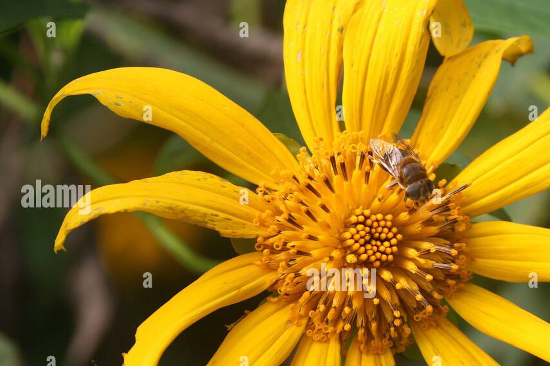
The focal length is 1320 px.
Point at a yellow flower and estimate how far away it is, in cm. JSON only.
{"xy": [358, 235], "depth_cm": 21.0}
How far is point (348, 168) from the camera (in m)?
0.213
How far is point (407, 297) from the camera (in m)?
0.213
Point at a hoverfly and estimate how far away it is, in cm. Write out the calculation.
Position in the image: (403, 168)
Edge pixels: (378, 140), (429, 197)
Apparent size = √((429 - 378)² + (197 - 140)²) = 76 px
Physical size ≈ 1.2 cm
Depth = focal length × physical size / apparent size = 1320 × 1.2 / 76 = 20.8 cm
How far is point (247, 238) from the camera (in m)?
0.213
